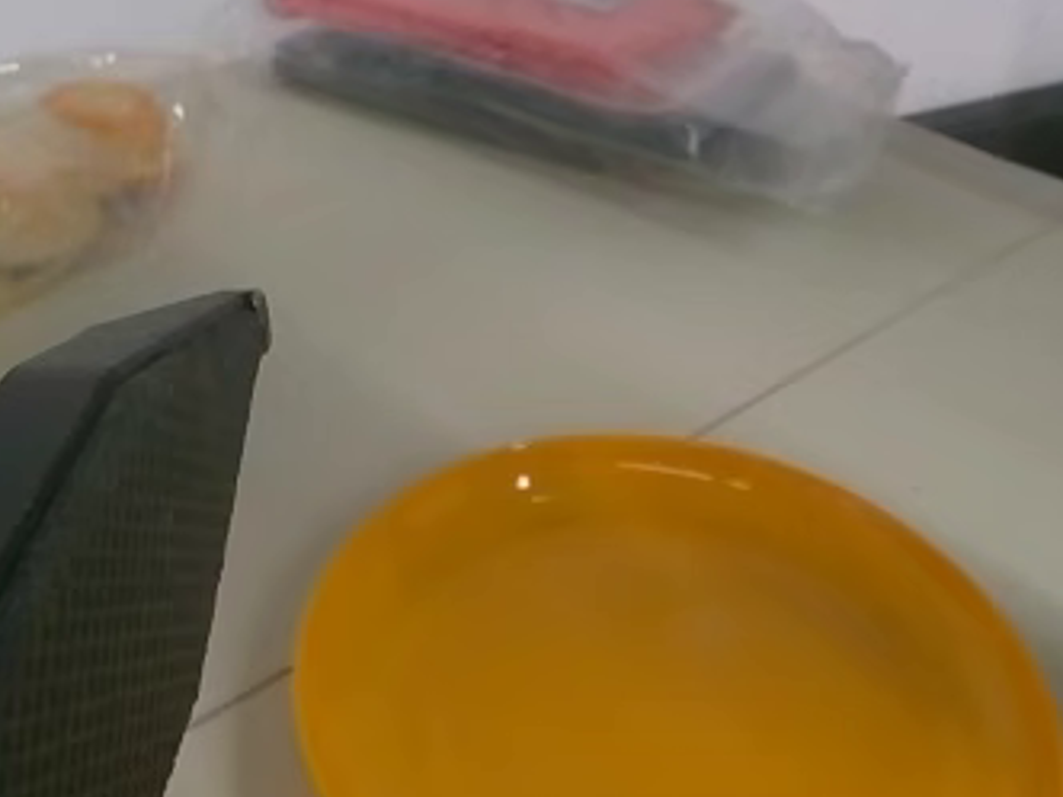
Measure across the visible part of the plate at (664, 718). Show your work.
Physical size ≈ 19.3 cm
Edges: (299, 718), (1058, 718)
Size in the image = 1058 - 299 = 759 px
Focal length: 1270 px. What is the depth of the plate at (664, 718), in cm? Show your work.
Distance from the camera = focal length * physical size / size in the image = 1270 * 19.3 / 759 = 32.3 cm
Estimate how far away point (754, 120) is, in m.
0.64
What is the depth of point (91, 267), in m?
0.52
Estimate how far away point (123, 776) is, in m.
0.07
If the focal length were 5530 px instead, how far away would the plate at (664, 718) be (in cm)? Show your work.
Distance from the camera = focal length * physical size / size in the image = 5530 * 19.3 / 759 = 140.6 cm
